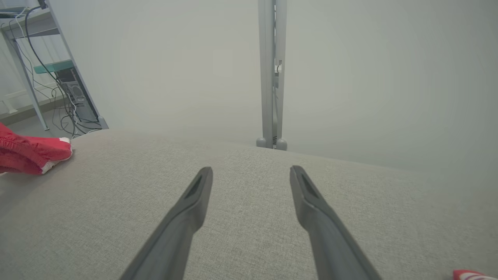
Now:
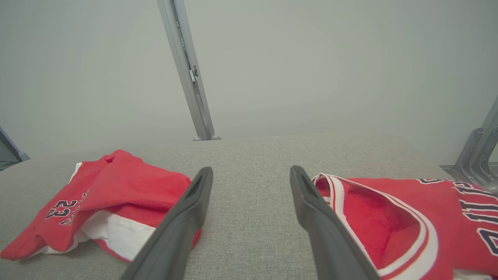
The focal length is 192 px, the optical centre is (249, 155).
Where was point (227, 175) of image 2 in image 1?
hidden
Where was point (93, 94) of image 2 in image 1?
[170, 72]
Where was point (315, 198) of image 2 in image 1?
on the gripper
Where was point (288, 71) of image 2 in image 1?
[397, 78]
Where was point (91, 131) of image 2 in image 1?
[162, 107]
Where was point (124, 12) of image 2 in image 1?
out of view
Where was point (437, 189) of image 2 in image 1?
out of view
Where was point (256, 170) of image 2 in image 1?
[359, 218]
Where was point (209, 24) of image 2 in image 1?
[310, 9]
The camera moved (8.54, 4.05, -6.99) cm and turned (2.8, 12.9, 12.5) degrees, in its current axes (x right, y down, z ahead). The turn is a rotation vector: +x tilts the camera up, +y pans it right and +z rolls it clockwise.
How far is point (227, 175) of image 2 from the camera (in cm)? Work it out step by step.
In image 1: hidden, so can't triangulate
Depth ≈ 32.7 cm
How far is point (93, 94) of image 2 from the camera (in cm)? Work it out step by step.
In image 1: (170, 72)
Lens distortion: small
Without the rotation = (170, 72) rotated by (-2.8, -12.9, -12.5) degrees = (98, 98)
Disparity in x = 98 - 93 = 5 px, too small to triangulate
Depth ≈ 72.1 cm
